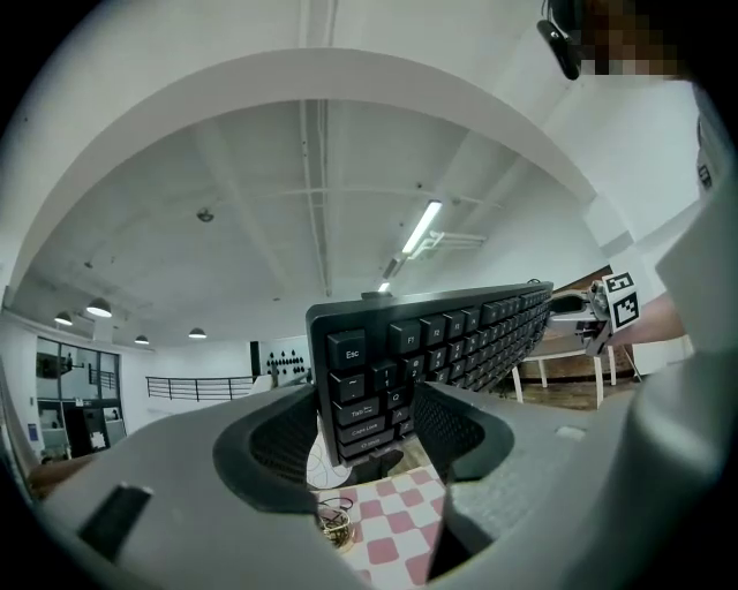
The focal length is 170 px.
What's the depth to the point at (270, 252) (meters)? Tell me briefly.
The camera is 3.50 m from the point at (270, 252).
Find the distance between the point at (340, 248) and the point at (243, 278). Give it in meters. Tell me briefly.
Roughly 2.76 m.
quick q: the point at (228, 382) under 9 m from the cam?
Yes
I'd like the distance from the camera to the point at (257, 171). Give it in meters. Tell me briefly.
Looks like 1.87 m.
distance from camera to the point at (340, 248) (meters)? Tell me briefly.
About 3.92 m from the camera.
